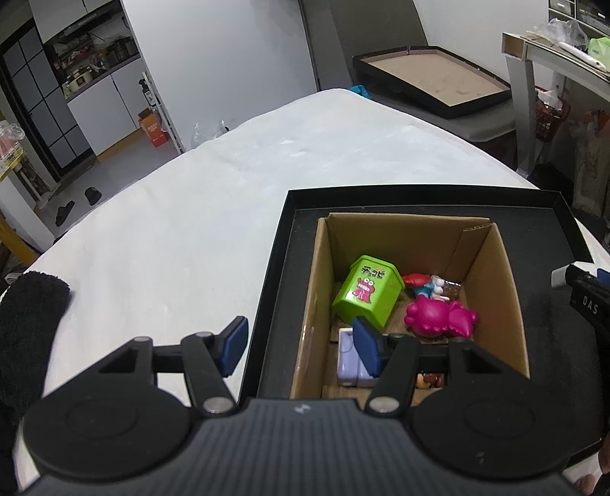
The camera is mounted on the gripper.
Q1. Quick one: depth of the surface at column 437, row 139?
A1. 44.2 centimeters

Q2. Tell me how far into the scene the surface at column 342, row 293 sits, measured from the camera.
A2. 23.6 centimeters

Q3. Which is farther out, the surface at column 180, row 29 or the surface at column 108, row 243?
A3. the surface at column 180, row 29

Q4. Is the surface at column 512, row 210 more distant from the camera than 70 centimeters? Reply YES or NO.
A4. NO

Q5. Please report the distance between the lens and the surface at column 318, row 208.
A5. 38.1 centimeters

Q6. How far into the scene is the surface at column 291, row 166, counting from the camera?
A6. 47.7 centimeters

